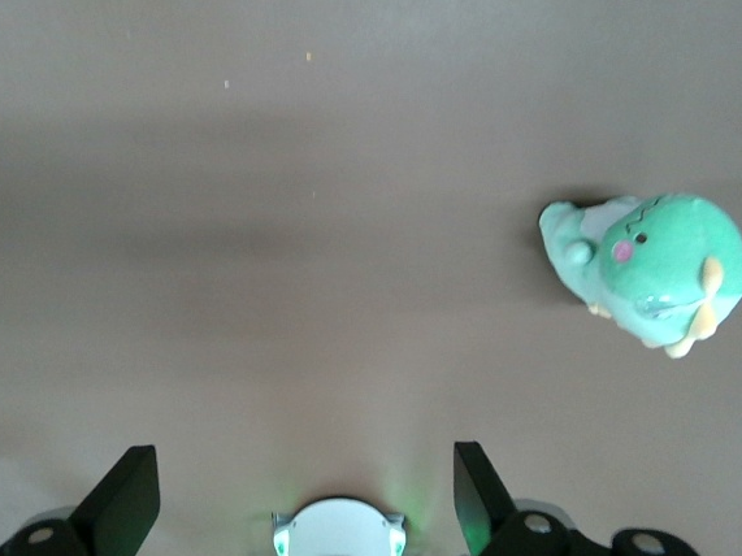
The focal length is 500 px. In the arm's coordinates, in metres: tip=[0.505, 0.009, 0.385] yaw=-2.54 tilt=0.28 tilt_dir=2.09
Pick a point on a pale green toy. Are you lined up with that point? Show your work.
Pale green toy: at (658, 264)
Spot straight below the gripper: (333, 183)
Gap right in the image ≈ 0.250 m
Gap up in the image ≈ -0.026 m
Image right, in the arm's axes = (cos(yaw), sin(yaw)) = (cos(-2.54), sin(-2.54)) = (-0.824, -0.566)
Image up, in the arm's axes = (-sin(yaw), cos(yaw)) = (0.566, -0.824)
Move = gap right · image right + gap up · image up = 0.250 · (-0.824, -0.566) + (-0.026) · (0.566, -0.824) = (-0.221, -0.120) m
New position = tip + move = (0.505, 0.009) + (-0.221, -0.120) = (0.284, -0.111) m
Distance to move = √((-0.221)² + (-0.120)²) = 0.251 m
Lined up (within 0.02 m)? 0.251 ≥ 0.02, so no
